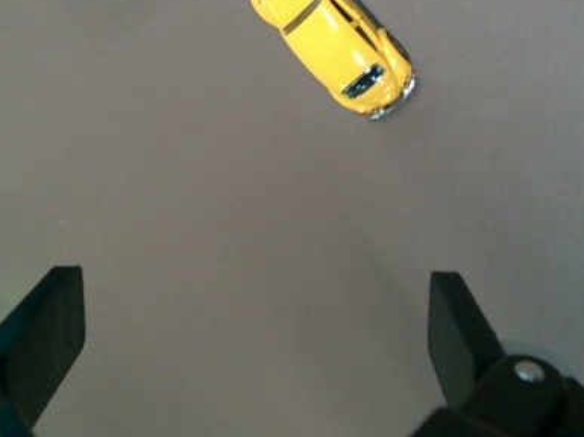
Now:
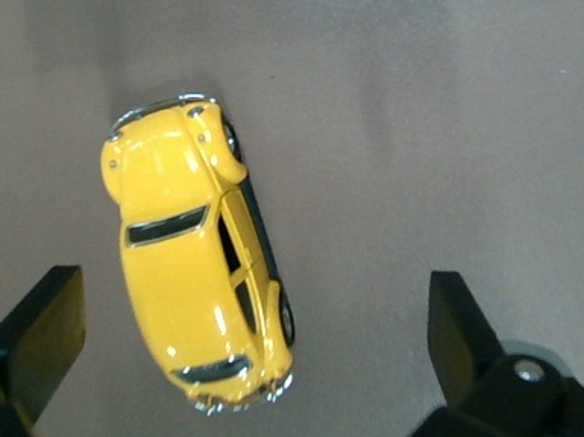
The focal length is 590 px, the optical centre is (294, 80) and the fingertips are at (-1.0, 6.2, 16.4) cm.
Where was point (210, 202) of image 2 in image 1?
out of view
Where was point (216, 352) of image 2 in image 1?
[360, 70]
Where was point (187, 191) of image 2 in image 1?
out of view
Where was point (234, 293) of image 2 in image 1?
[356, 32]
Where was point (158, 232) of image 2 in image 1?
[300, 20]
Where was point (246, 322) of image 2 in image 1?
[370, 47]
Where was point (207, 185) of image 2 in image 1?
out of view
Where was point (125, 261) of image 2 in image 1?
[290, 43]
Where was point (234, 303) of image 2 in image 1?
[358, 38]
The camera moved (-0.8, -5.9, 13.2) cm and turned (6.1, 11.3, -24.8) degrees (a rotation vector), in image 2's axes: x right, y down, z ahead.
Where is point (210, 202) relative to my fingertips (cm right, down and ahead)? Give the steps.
In image 1: out of view, so can't triangulate
Depth ≈ 19.6 cm
Right of the camera = (x − centre x) × depth ÷ focal length = (210 − 294) × 19.6 ÷ 590 = -2.8 cm
Down from the camera = (y − centre y) × depth ÷ focal length = (202 − 80) × 19.6 ÷ 590 = 4.1 cm
Offset = (right, down, depth) − fingertips = (-2.8, 4.1, 19.6) − (-1.0, 6.2, 16.4) = (-1.8, -2.1, 3.2) cm
Would closing now pinch that exact spot? no
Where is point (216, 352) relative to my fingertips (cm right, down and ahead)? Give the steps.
In image 1: (360, 70)
Lens distortion: small
Corrected for the turn = (360, 70) rotated by (-6.1, -11.3, 24.8) degrees = (231, 135)
Shift in y = 135 − 352 = -217 px
Pixels from centre = 135 − 80 = 55 px
Depth = (focal length × move down − pixels from centre × move ahead) ÷ shift = (590 × (-5.9) − 55 × 13.2) ÷ (-217) = (-3481 − 726) ÷ (-217) = -4207 ÷ (-217) = 19.4 cm
Right of the camera = (x − centre x) × depth ÷ focal length = (216 − 294) × 19.4 ÷ 590 = -2.6 cm
Down from the camera = (y − centre y) × depth ÷ focal length = (352 − 80) × 19.4 ÷ 590 = 8.9 cm
Offset = (right, down, depth) − fingertips = (-2.6, 8.9, 19.4) − (-1.0, 6.2, 16.4) = (-1.6, 2.7, 3.0) cm
Would closing now pinch that exact spot? no
